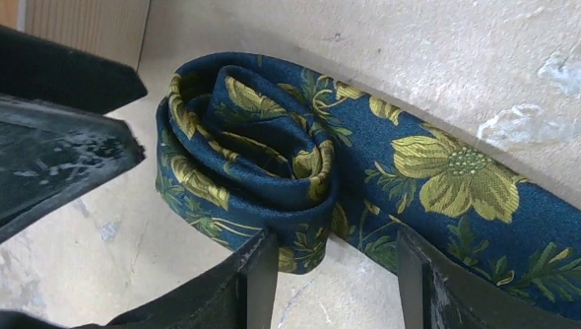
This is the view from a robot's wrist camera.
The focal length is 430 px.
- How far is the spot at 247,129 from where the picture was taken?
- 6.2 in
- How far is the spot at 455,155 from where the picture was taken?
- 5.3 in
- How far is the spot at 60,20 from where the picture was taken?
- 7.8 in
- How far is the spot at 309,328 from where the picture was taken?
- 7.5 in
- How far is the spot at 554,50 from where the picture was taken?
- 4.7 in
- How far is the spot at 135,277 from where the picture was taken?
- 10.6 in
